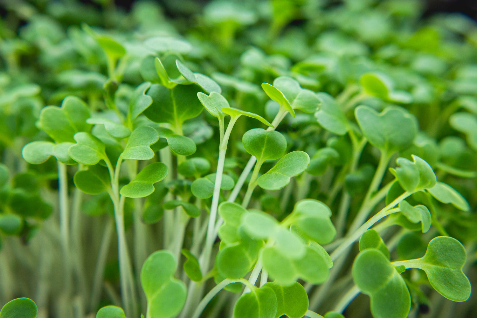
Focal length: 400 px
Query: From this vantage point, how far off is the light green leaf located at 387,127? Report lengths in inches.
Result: 3.0 inches
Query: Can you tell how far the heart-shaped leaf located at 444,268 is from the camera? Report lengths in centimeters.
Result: 6.4 centimeters
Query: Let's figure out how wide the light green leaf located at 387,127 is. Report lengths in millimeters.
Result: 12 millimeters
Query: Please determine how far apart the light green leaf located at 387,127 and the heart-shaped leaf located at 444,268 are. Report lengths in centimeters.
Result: 2.7 centimeters
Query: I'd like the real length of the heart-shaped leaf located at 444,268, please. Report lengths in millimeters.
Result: 11 millimeters
